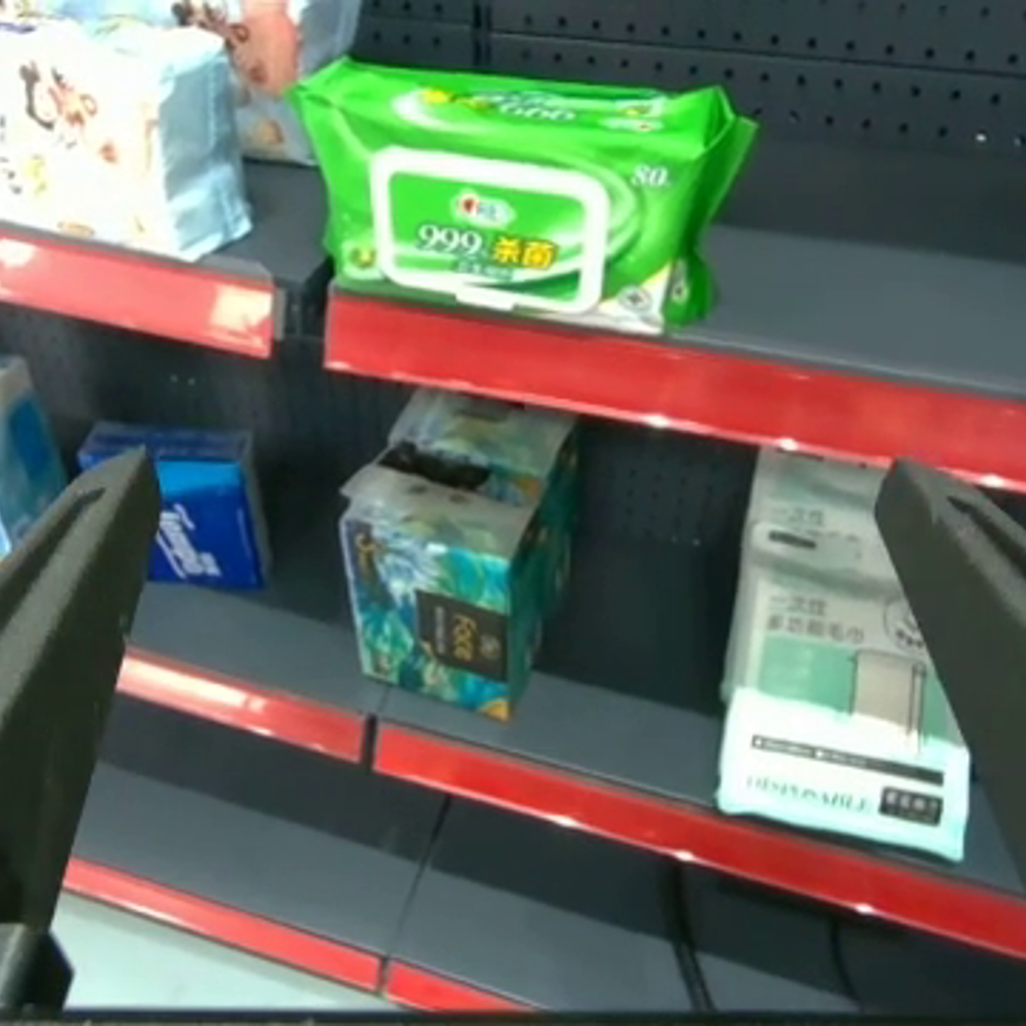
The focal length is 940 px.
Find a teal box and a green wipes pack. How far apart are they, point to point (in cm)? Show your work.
Teal box: pixel (457, 554), depth ≈ 64.6 cm
Green wipes pack: pixel (525, 195), depth ≈ 42.2 cm
Offset in the image plane ≈ 16.9 cm
Depth offset = 64.6 - 42.2 = 22.4 cm
Straight-line distance = sqrt(offset in the image plane^2 + depth offset^2) = sqrt(16.9^2 + 22.4^2) = 28.1 cm
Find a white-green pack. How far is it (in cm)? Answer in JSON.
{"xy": [850, 671], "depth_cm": 70.2}
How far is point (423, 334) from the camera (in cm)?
49.1
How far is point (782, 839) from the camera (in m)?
0.683
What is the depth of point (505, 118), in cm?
41.8
